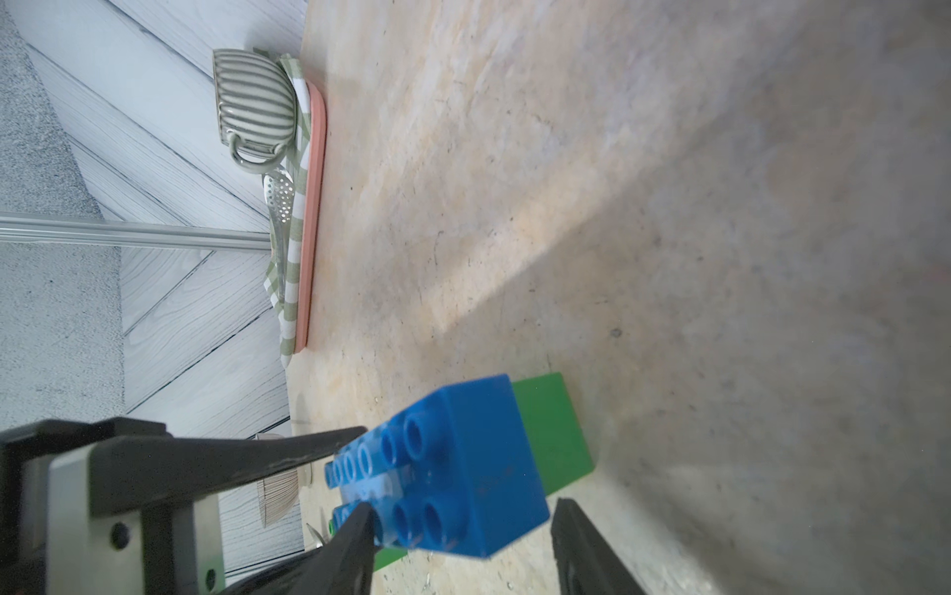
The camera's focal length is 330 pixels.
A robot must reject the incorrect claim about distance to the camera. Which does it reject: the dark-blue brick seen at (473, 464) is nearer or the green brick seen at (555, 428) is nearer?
The green brick is nearer
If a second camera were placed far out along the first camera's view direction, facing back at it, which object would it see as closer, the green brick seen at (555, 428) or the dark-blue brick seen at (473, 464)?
The green brick
